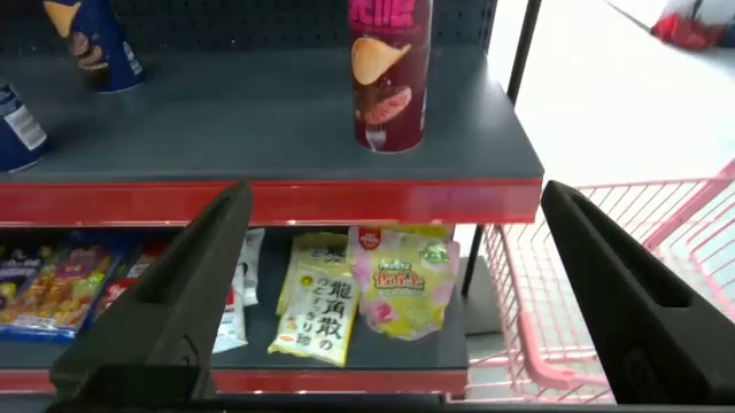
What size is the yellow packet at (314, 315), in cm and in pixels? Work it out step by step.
True size ≈ 15.3 cm
Endpoints: (306, 355), (323, 272)
Size in pixels = sqrt((323 - 306)^2 + (355 - 272)^2) = 85 px
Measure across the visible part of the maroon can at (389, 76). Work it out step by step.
True size ≈ 5.9 cm
Endpoints: (353, 76), (426, 76)
Size in pixels = 426 - 353 = 73 px
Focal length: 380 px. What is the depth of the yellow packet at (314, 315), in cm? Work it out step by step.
Distance = focal length * true size / size in pixels = 380 * 15.3 / 85 = 68.4 cm
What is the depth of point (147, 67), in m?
0.51
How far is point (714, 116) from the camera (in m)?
2.18
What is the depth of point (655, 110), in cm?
222.2
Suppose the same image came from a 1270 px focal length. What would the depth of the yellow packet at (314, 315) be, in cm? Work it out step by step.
Distance = focal length * true size / size in pixels = 1270 * 15.3 / 85 = 228.6 cm
